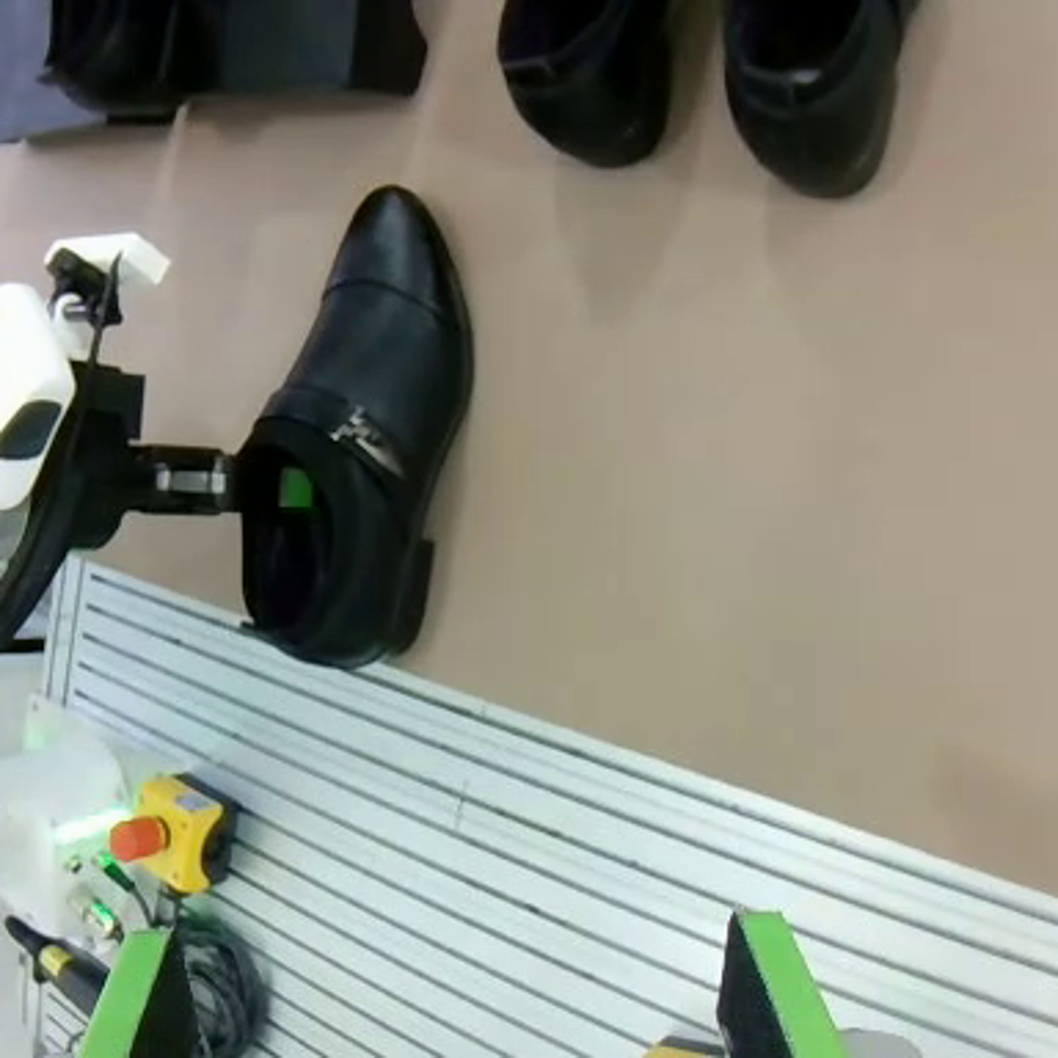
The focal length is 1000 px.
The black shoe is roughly 103mm across.
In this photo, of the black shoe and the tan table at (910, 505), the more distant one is the black shoe.
